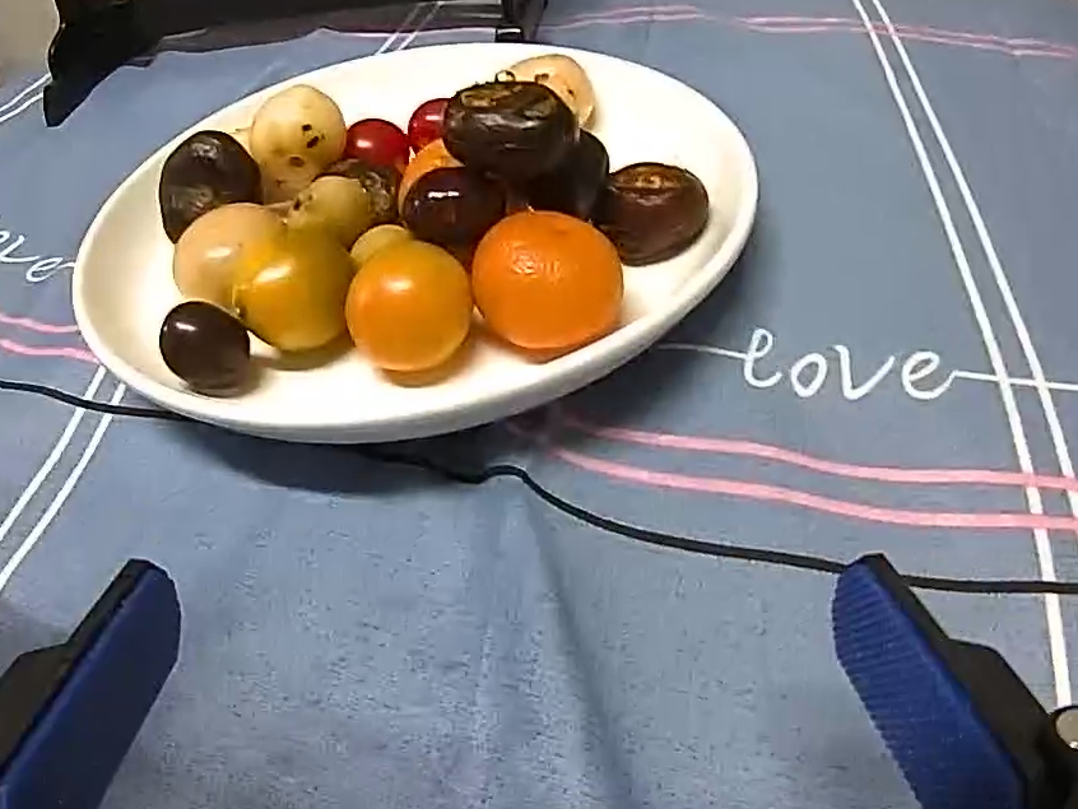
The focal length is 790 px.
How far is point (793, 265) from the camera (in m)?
0.26
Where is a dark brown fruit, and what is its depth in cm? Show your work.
Pixel: (651, 213)
Edge pixels: (623, 168), (681, 249)
Size in the image = √((681 - 623)² + (249 - 168)²) = 100 px
Real size ≈ 3.4 cm
Depth = focal length × real size / size in the image = 790 × 3.4 / 100 = 26.9 cm
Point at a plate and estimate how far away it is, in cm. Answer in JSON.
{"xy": [651, 116], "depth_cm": 32.4}
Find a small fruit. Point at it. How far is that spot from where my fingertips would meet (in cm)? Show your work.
Where the fingertips would meet: at (518, 557), depth ≈ 12.9 cm
Small fruit: at (410, 300), depth ≈ 22.0 cm
Ahead = object depth - fingertip depth = 22.0 - 12.9 = 9.1 cm
Right of the fingertips ≈ -3.0 cm
Down from the fingertips ≈ -4.8 cm
Total distance = √(ahead² + right² + down²) = √(9.1² + (-3.0)² + (-4.8)²) = 10.7 cm
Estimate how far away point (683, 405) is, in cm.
22.5
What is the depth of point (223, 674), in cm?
17.4
